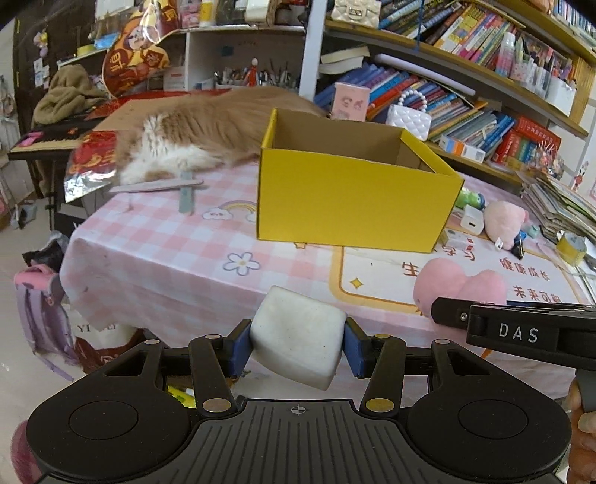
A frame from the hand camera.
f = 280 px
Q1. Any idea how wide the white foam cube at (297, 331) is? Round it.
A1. ~5 cm.

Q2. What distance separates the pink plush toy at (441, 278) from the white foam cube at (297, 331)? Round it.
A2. ~12 cm.

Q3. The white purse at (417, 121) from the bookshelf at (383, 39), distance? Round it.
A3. ~26 cm.

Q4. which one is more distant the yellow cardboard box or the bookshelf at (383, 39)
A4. The bookshelf.

